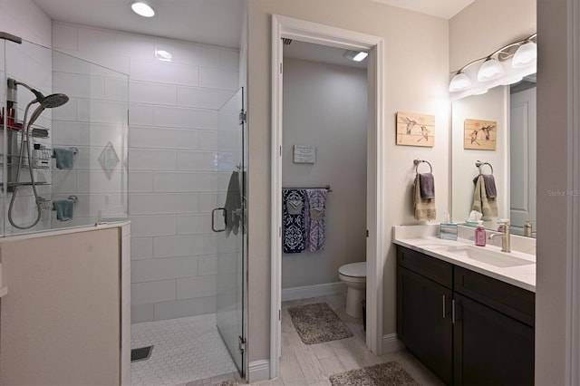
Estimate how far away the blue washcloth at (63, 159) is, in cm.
142.5
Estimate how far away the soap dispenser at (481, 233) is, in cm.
177.6
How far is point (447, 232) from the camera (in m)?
1.999
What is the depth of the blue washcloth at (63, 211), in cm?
139.0
